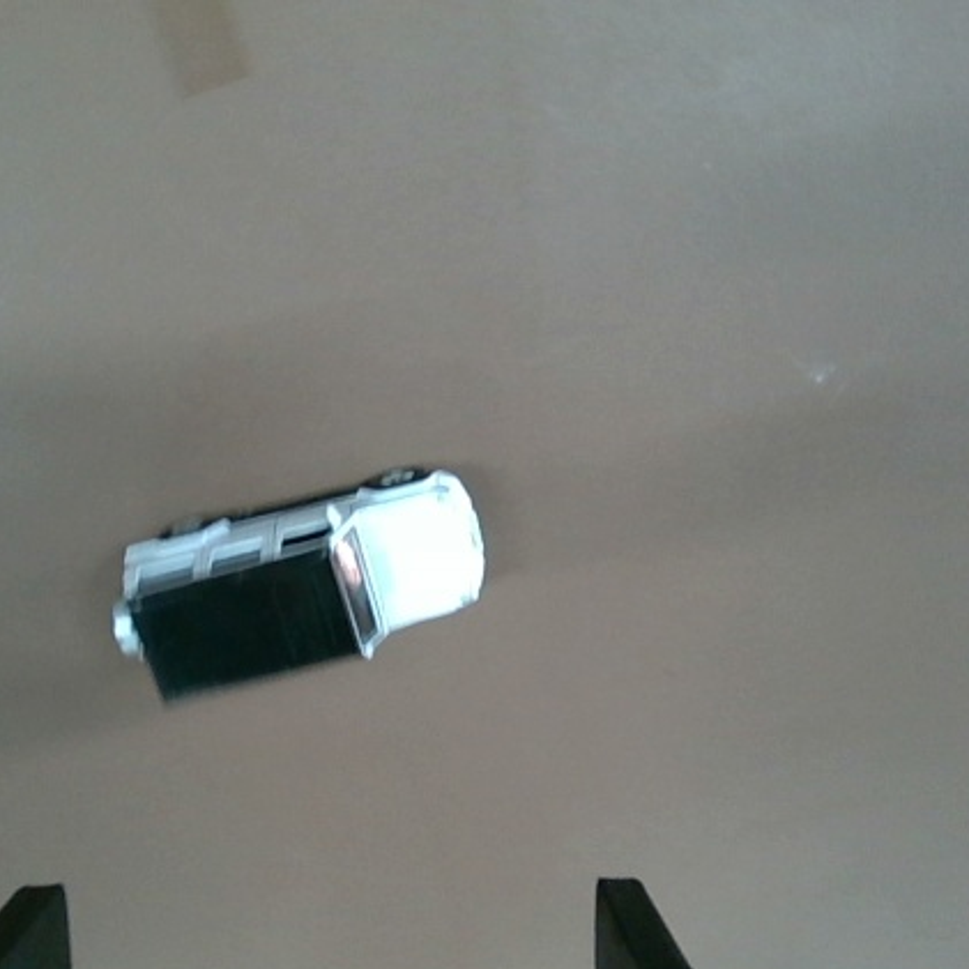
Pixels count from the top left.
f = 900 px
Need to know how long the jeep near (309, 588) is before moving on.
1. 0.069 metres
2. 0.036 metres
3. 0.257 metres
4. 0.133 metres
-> 4. 0.133 metres
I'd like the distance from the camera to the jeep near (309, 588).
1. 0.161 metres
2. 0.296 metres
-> 2. 0.296 metres
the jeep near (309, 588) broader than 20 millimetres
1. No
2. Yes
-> 2. Yes
